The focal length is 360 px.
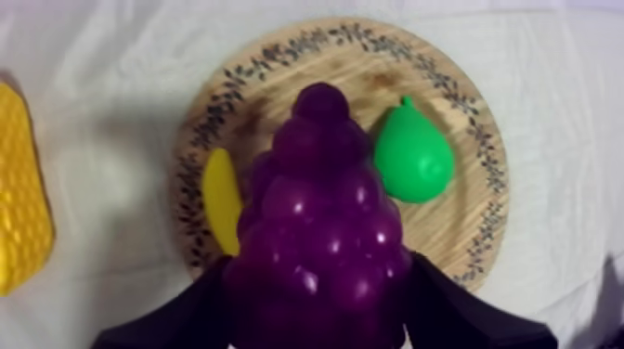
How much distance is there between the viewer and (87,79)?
0.304 metres

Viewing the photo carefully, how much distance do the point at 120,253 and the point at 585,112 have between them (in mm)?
554

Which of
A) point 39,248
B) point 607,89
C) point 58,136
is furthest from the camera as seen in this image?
point 607,89

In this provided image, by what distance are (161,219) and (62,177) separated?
122 mm

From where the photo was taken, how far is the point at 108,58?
0.305 meters

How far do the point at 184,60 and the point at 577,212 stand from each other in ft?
1.544

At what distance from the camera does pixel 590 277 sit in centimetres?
35.4

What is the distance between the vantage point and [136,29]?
30.7cm

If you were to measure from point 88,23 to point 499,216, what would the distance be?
47.2cm

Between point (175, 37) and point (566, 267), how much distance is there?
51.1cm

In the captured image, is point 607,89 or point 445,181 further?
point 607,89

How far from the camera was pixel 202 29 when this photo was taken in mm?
313

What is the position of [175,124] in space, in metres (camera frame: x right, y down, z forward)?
(-0.126, -0.049, 0.314)

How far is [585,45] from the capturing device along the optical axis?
345 millimetres

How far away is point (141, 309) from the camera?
318 millimetres

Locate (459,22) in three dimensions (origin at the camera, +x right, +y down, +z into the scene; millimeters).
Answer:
(155, -163, 330)

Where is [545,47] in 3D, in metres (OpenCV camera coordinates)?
(0.277, -0.154, 0.340)

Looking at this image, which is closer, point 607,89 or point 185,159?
point 185,159

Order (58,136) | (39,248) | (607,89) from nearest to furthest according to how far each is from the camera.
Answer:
(39,248), (58,136), (607,89)

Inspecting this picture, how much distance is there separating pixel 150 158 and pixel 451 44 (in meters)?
0.318

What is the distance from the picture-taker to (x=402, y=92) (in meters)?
0.324

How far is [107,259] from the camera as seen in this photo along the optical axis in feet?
1.028
